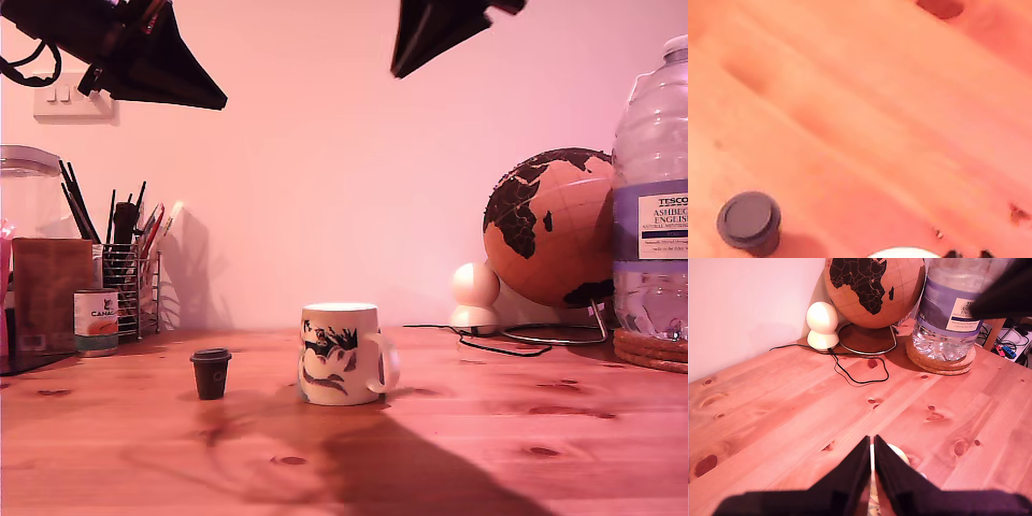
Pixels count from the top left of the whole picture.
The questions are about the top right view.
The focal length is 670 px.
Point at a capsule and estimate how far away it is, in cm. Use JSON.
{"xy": [750, 218], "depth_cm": 39.9}
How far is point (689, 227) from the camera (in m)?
0.437
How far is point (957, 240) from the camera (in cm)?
43.7
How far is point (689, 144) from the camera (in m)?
0.469
